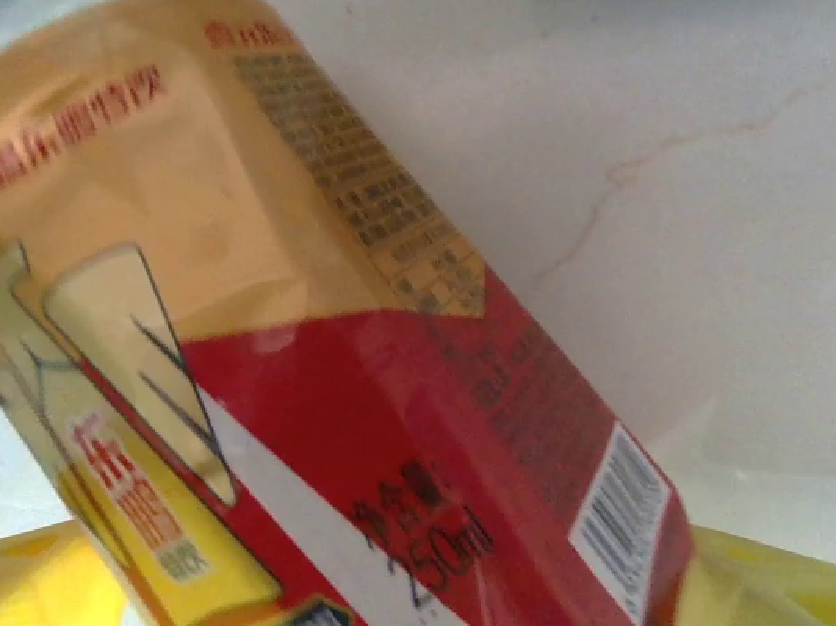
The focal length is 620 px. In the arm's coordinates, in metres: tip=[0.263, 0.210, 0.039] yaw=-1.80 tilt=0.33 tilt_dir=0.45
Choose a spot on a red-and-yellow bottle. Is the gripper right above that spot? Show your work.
Red-and-yellow bottle: pixel (351, 428)
Spot straight below the gripper: (386, 551)
Gap right in the picture ~ 0.002 m
Gap up in the picture ~ 0.029 m
Picture right, in the arm's axes = (cos(yaw), sin(yaw)) = (cos(-1.80), sin(-1.80)) = (-0.227, -0.974)
Picture up, in the arm's axes = (-sin(yaw), cos(yaw)) = (0.974, -0.227)
Move = gap right * picture right + gap up * picture up = 0.002 * (-0.227, -0.974) + 0.029 * (0.974, -0.227) = (0.028, -0.009) m
Goal = tip + move = (0.263, 0.210) + (0.028, -0.009) = (0.291, 0.201) m
Distance to move = sqrt(0.028**2 + (-0.009)**2) = 0.029 m
Lined up (within 0.02 m)? 0.029 >= 0.02, so no
